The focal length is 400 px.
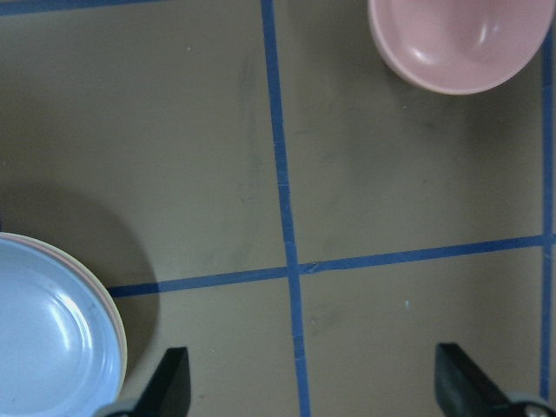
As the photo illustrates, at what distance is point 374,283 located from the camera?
36.6 centimetres

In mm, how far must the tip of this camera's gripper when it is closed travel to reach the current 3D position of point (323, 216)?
204

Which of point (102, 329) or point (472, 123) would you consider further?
point (472, 123)

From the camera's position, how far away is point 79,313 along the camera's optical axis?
344mm

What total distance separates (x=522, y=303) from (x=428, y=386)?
0.390ft

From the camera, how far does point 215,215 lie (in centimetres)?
34.9

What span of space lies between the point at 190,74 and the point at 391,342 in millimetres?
298

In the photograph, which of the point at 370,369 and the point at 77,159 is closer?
the point at 77,159

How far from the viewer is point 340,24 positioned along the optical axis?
335 millimetres

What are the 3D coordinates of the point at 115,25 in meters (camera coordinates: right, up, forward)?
(-0.135, 0.145, 0.322)

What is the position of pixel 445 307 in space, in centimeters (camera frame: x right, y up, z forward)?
(15.1, -9.4, 37.4)

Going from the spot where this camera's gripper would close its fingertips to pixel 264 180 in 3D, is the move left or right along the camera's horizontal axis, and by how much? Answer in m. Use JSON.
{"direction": "left", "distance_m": 0.027}

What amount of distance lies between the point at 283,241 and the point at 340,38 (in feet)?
0.59

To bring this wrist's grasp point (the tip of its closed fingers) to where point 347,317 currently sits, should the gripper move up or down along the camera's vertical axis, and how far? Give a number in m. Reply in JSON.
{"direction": "down", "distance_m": 0.042}

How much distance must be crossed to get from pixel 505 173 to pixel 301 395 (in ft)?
0.91

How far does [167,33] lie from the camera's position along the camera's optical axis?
326 millimetres

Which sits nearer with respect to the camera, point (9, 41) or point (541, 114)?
point (9, 41)

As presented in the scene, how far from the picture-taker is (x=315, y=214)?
0.35 metres

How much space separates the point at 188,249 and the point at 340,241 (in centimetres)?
13.4

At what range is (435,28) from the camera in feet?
1.09

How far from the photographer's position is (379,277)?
365 mm

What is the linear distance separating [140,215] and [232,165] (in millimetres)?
90

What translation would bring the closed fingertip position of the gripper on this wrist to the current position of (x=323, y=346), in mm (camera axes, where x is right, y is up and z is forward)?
(26, -69, 210)

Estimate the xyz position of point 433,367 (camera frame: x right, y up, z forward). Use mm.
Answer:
(142, -154, 381)

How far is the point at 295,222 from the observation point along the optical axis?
0.35m
